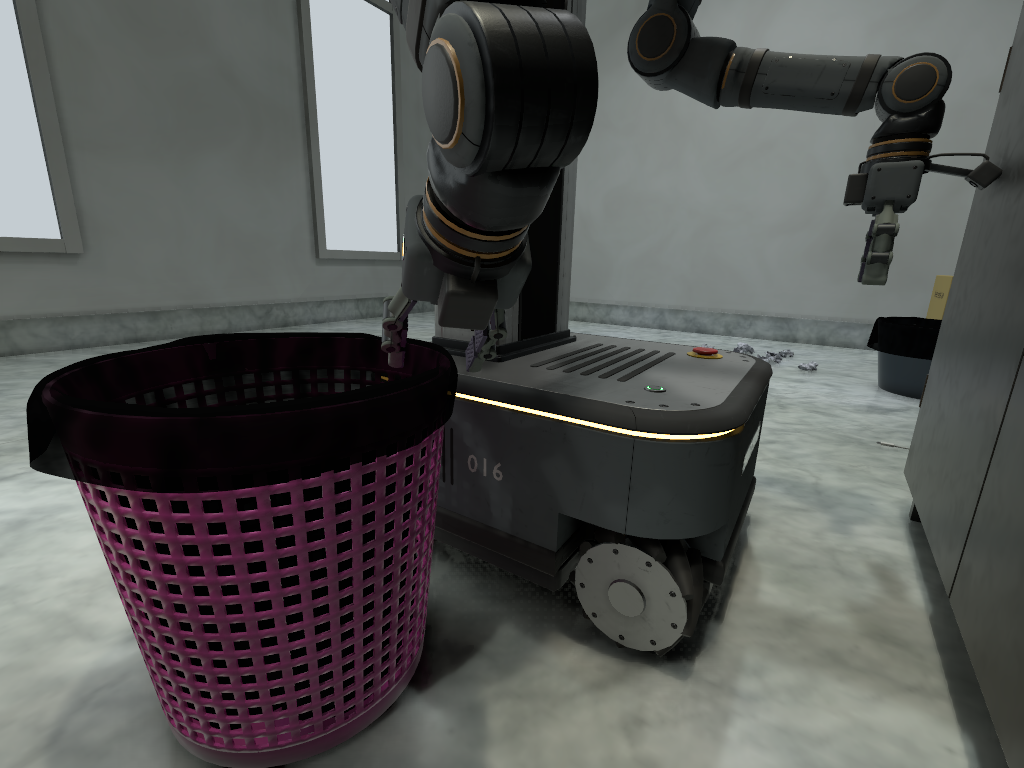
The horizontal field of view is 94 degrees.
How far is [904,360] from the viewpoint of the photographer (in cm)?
142.4

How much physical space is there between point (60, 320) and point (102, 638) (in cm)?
188.0

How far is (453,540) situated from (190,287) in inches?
84.68

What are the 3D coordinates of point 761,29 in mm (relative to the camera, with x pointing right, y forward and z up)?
(1195, 2269, 1698)

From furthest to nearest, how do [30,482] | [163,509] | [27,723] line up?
1. [30,482]
2. [27,723]
3. [163,509]

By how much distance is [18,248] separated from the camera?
5.331ft

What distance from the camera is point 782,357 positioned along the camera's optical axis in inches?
79.92

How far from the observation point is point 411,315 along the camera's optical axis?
3.156m

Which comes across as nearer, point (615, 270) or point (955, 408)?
point (955, 408)

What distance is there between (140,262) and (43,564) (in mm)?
1820

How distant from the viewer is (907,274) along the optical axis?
2.154m

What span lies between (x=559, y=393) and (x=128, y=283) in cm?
220.9

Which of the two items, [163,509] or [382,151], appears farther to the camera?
[382,151]

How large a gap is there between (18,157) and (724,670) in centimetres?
244.1

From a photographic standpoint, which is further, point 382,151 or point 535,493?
point 382,151

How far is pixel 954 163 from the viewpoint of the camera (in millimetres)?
2001

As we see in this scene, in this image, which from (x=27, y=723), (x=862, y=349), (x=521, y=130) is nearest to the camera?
(x=521, y=130)

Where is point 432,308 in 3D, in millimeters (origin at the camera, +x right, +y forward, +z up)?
(-575, 3425, 546)

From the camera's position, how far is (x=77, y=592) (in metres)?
0.529

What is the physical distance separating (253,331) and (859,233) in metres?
2.938

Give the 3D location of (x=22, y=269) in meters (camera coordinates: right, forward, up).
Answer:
(-1.720, 1.664, 0.402)

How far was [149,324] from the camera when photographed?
1.996m

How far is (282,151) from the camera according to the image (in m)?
2.356
